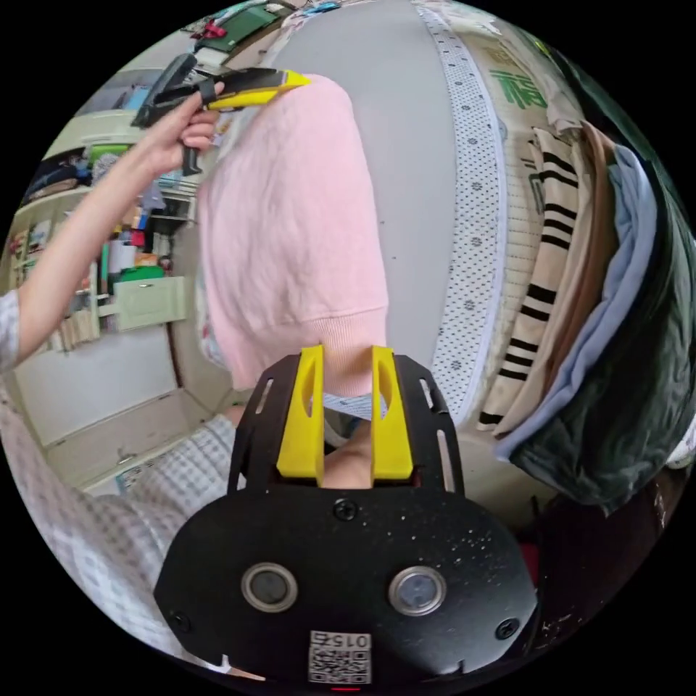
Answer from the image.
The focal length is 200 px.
Input: depth of the spot at column 425, row 273
Use millimeters.
Output: 161 millimeters
Input: Kindly provide the distance between the spot at column 422, row 283 and the spot at column 414, row 267. Use millimeters.
Output: 16 millimeters
Input: Please tell me the depth of the spot at column 422, row 283 as seen from the camera. Use millimeters.
Output: 165 millimeters
Input: What's the z-distance of the spot at column 415, row 256 from the camera? Use millimeters.
Output: 160 millimeters
Input: What's the z-distance of the spot at column 443, row 291 from the camera? Use millimeters.
Output: 159 millimeters
Input: distance from camera to the spot at column 431, row 235? Use millimeters.
Output: 148 millimeters
Input: Camera distance of the spot at column 508, row 426? Use millimeters.
Output: 158 millimeters
Input: dist the spot at column 425, row 273 to the spot at column 431, row 235? Use millimeters.
Output: 34 millimeters
